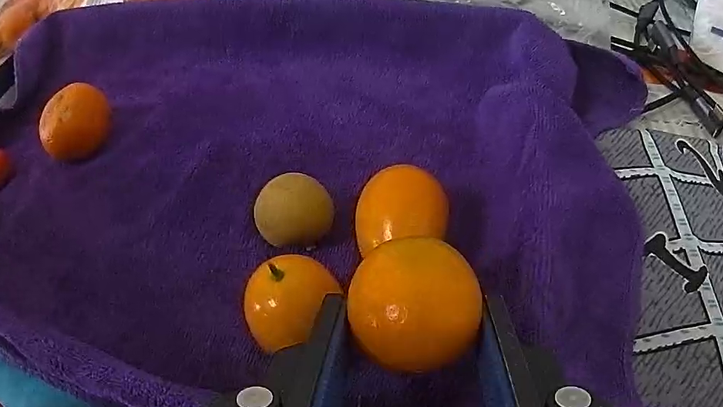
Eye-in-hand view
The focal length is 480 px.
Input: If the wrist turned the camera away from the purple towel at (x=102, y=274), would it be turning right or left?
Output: Right.
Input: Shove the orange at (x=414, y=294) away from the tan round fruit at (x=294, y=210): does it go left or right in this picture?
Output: Right.
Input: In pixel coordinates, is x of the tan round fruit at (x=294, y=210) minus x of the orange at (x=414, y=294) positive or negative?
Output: Negative.
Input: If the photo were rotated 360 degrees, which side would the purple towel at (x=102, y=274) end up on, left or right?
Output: Left.
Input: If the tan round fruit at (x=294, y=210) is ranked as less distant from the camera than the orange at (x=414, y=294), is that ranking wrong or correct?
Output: Wrong.
